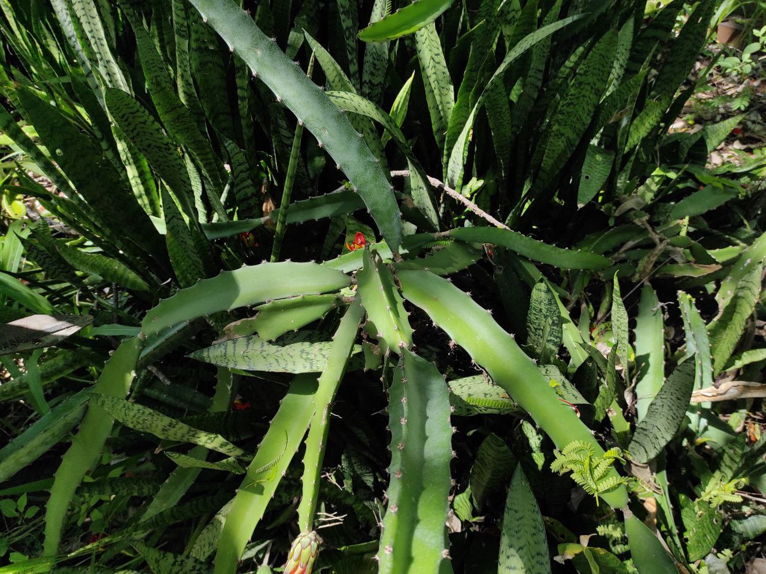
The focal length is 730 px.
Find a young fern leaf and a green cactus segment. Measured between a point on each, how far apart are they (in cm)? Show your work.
Young fern leaf: pixel (589, 467), depth ≈ 78.5 cm
Green cactus segment: pixel (500, 360), depth ≈ 84.7 cm
Gap in the image plane ≈ 13.9 cm
Depth gap = 84.7 - 78.5 = 6.2 cm
Straight-line distance = √(gap in the image plane² + depth gap²) = √(13.9² + 6.2²) = 15.2 cm
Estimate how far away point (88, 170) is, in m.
0.966
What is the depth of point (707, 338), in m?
1.044
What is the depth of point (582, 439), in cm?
81.2
